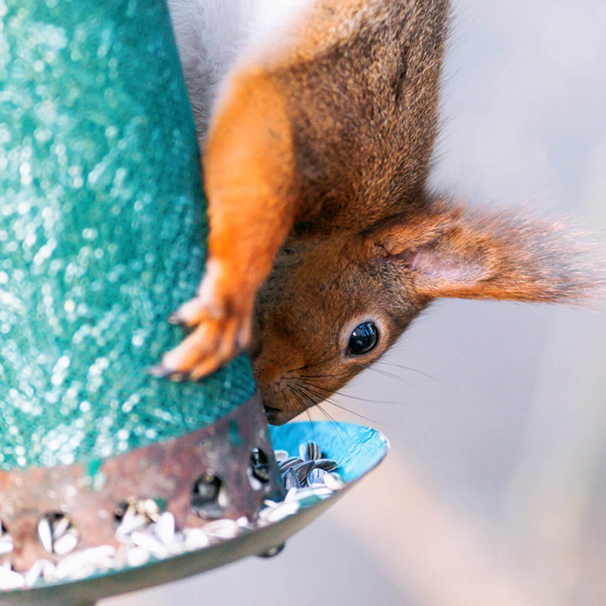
Camera-to-sunflower seed at x=86, y=560 range?
Options: 44 cm | 11 cm | 22 cm | 86 cm
22 cm
